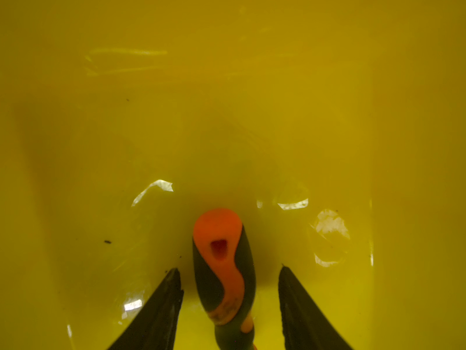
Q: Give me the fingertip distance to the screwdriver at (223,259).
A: 29 millimeters
